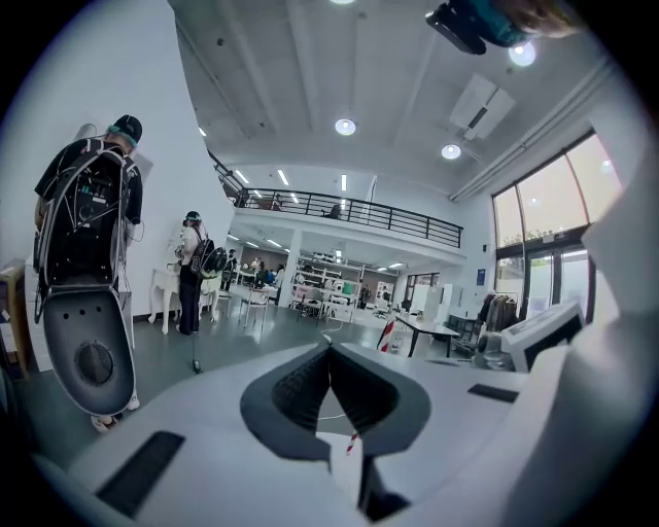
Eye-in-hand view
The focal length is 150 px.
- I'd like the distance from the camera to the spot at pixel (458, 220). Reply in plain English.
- The spot at pixel (458, 220) sits 442.8 centimetres from the camera.
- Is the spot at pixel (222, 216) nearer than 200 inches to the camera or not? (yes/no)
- yes
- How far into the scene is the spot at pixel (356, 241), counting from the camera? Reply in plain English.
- The spot at pixel (356, 241) lies at roughly 450.4 centimetres from the camera.
